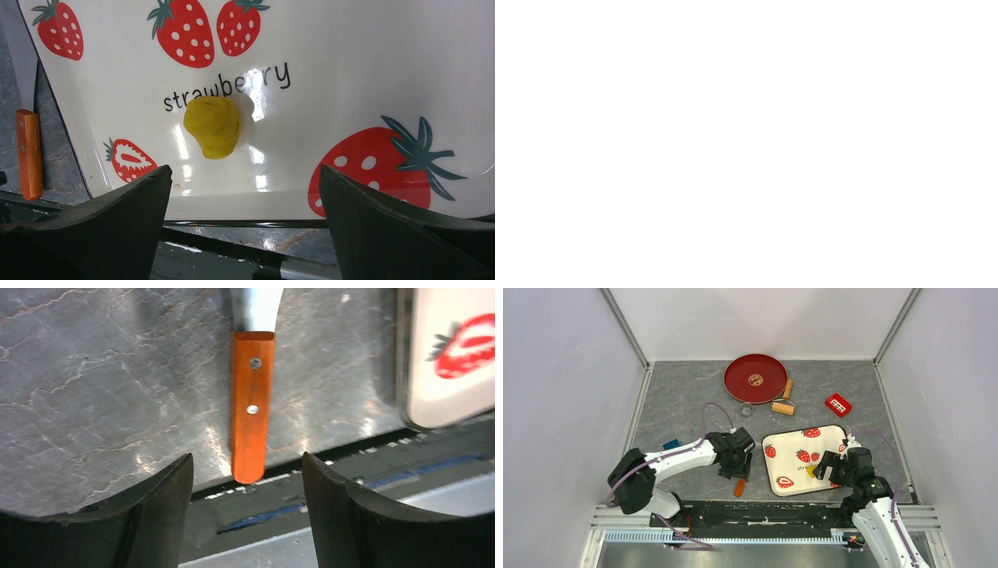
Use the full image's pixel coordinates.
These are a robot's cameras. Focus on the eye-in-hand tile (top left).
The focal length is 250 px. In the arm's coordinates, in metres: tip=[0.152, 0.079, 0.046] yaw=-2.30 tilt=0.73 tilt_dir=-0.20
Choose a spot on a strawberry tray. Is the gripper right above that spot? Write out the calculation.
Strawberry tray: pixel (362, 70)
Going straight down, the gripper lands at: (266, 150)
Offset right in the image ≈ 0.058 m
Offset up in the image ≈ 0.057 m
Image right, in the arm's axes = (cos(yaw), sin(yaw)) = (cos(-2.30), sin(-2.30)) = (-0.666, -0.746)
Image up, in the arm's axes = (-sin(yaw), cos(yaw)) = (0.746, -0.666)
Move = offset right * image right + offset up * image up = 0.058 * (-0.666, -0.746) + 0.057 * (0.746, -0.666) = (0.004, -0.081) m
Goal = tip + move = (0.152, 0.079) + (0.004, -0.081) = (0.156, -0.002) m
Distance to move = sqrt(0.004^2 + (-0.081)^2) = 0.081 m
Lined up (within 0.02 m)? 0.081 >= 0.02, so no
